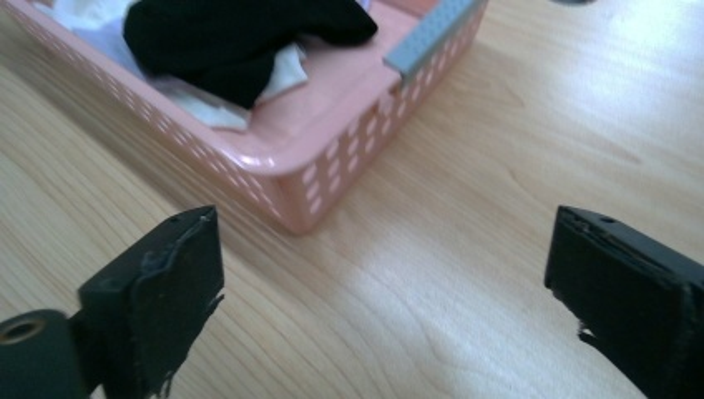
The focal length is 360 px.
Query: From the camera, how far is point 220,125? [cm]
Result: 22.6 cm
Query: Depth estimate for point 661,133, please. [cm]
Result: 21.6 cm
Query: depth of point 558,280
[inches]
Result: 3.4 in
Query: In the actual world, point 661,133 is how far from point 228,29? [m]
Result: 0.277 m
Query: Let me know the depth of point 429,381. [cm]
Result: 16.2 cm
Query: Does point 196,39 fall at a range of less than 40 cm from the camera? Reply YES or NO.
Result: YES
